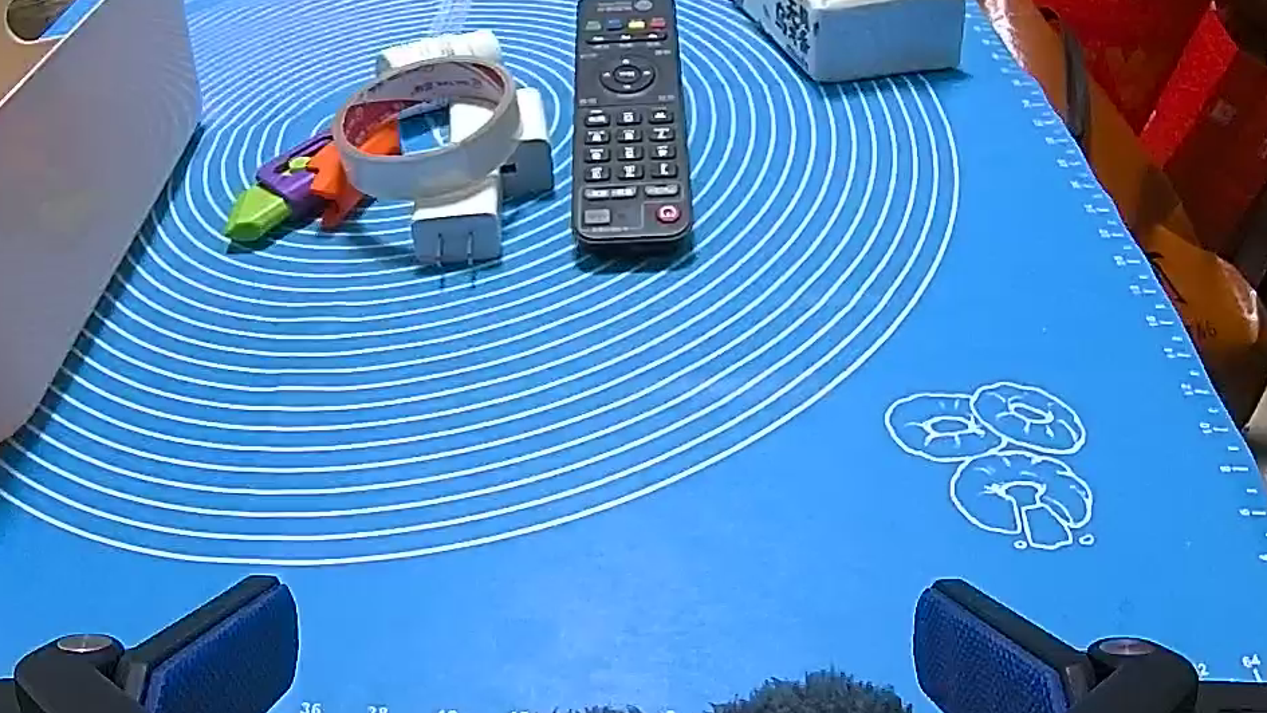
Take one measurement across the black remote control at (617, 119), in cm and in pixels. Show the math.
True span: about 4.8 cm
Edge pixels: (574, 119), (684, 119)
Apparent span = 684 - 574 = 110 px
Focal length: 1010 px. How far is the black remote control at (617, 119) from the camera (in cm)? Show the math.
Distance = focal length * true span / apparent span = 1010 * 4.8 / 110 = 44.1 cm
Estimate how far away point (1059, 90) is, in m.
0.771
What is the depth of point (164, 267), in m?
0.424
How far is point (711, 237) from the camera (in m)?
0.414
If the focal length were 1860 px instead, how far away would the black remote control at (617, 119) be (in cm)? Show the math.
Distance = focal length * true span / apparent span = 1860 * 4.8 / 110 = 81.2 cm
